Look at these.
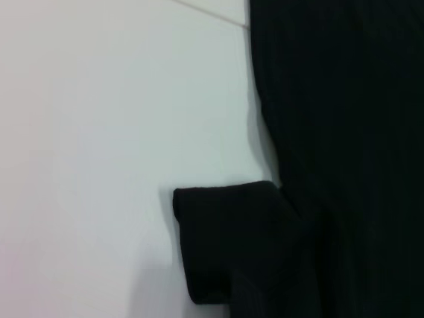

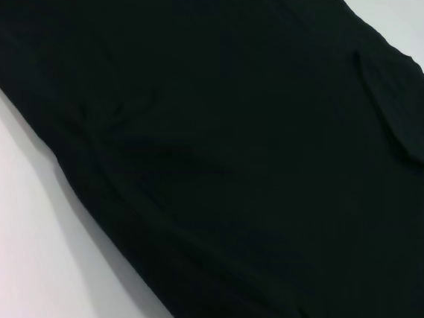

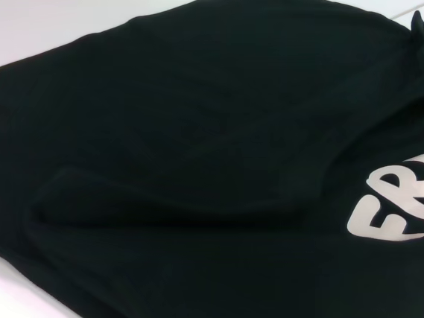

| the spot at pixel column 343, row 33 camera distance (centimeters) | 53.4 |
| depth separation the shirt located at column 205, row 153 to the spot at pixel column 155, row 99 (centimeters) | 5.4 |
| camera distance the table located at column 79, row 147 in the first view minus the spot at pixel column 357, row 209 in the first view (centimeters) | -5.9 |
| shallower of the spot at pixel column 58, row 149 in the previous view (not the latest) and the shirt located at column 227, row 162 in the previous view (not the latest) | spot at pixel column 58, row 149 in the previous view (not the latest) |
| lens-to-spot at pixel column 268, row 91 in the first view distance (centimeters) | 33.7 |
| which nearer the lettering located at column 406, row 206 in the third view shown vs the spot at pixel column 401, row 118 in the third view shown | lettering located at column 406, row 206 in the third view shown |
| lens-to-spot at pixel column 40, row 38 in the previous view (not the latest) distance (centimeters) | 32.9 |
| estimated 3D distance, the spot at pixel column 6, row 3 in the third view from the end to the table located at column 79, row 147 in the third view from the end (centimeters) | 10.3 |
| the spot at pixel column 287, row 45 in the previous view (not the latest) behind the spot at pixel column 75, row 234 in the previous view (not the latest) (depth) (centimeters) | 23.2 |
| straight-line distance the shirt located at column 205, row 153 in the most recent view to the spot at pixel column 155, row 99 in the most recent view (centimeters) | 8.6 |
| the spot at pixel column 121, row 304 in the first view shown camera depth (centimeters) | 20.6 |
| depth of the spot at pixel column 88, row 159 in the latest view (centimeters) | 34.0 |
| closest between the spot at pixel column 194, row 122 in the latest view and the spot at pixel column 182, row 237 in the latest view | spot at pixel column 182, row 237 in the latest view |
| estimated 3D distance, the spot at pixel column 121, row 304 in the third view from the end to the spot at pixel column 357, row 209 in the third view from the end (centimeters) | 17.0 |
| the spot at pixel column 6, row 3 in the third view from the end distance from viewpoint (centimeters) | 27.1 |
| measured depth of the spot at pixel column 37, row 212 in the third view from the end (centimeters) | 21.2 |
